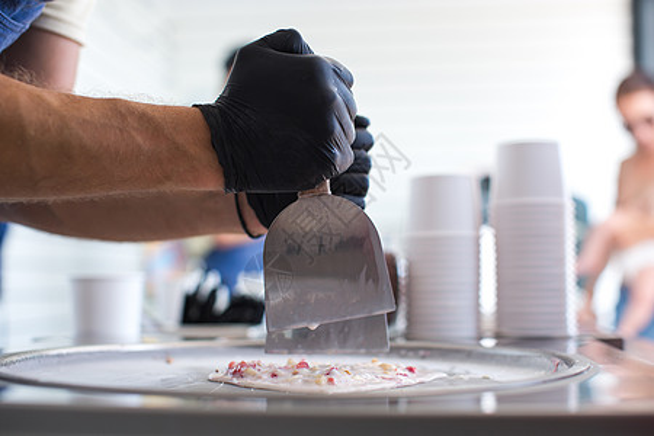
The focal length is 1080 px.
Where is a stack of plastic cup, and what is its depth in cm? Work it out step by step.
Position in the image: (532, 241)
Edge pixels: (528, 143), (538, 336)
Size in pixels = √((538 - 528)² + (336 - 143)²) = 193 px
Actual size ≈ 22.1 cm
Distance = focal length · actual size / size in pixels = 1080 · 22.1 / 193 = 123.7 cm
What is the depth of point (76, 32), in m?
1.28
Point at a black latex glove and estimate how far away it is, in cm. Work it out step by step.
Position in the image: (282, 116)
Edge pixels: (262, 191), (301, 37)
Size in pixels = √((301 - 262)² + (191 - 37)²) = 159 px
Actual size ≈ 12.7 cm
Distance = focal length · actual size / size in pixels = 1080 · 12.7 / 159 = 86.3 cm
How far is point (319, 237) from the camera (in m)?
0.90
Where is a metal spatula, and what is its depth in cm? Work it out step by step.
Position in the image: (323, 265)
Edge pixels: (319, 186), (327, 323)
Size in pixels = √((327 - 319)² + (323 - 186)²) = 137 px
Actual size ≈ 11.3 cm
Distance = focal length · actual size / size in pixels = 1080 · 11.3 / 137 = 89.1 cm
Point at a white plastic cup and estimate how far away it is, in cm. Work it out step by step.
Position in the image: (108, 308)
Edge pixels: (76, 333), (144, 279)
Size in pixels = √((144 - 76)² + (333 - 279)²) = 87 px
Actual size ≈ 10.4 cm
Distance = focal length · actual size / size in pixels = 1080 · 10.4 / 87 = 129.1 cm
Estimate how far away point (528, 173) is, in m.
1.25
